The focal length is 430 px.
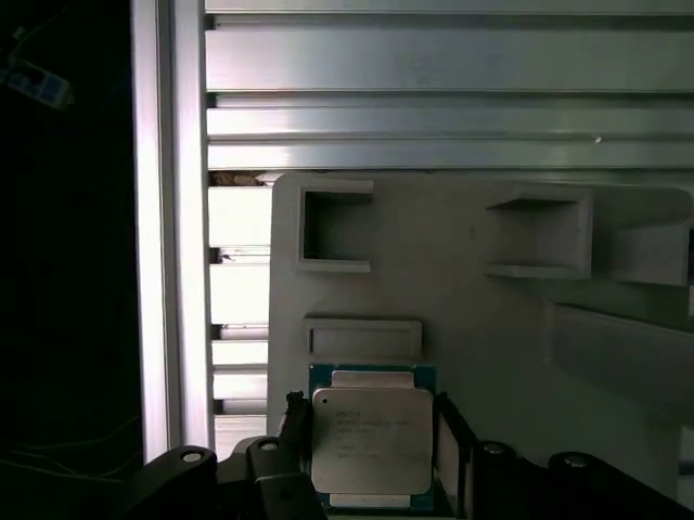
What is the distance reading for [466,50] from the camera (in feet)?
0.722

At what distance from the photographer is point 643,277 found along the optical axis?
20.1cm

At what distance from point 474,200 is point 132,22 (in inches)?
7.75

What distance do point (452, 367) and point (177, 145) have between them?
0.182 m

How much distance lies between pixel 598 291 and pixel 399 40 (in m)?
0.166

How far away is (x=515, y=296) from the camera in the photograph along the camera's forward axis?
0.219 m

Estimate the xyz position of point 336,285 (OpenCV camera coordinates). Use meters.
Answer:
(-0.004, 0.009, 0.218)

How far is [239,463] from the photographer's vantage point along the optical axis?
111 millimetres

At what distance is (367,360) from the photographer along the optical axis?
0.680 feet

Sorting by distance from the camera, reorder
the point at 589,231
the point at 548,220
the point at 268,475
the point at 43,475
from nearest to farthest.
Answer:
the point at 268,475 → the point at 589,231 → the point at 548,220 → the point at 43,475

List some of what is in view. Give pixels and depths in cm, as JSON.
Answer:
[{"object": "grey fixture", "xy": [487, 358], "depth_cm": 22.0}, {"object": "cpu", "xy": [372, 438], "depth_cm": 14.8}]

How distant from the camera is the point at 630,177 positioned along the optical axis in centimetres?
22.6

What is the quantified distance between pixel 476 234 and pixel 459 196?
0.021 meters

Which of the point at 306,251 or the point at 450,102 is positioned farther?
the point at 450,102

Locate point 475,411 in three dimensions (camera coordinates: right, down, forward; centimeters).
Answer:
(6.8, 7.4, 22.2)

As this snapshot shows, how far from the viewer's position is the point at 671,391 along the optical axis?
0.138m

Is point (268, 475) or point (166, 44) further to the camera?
point (166, 44)

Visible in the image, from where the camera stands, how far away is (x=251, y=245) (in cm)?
22.3
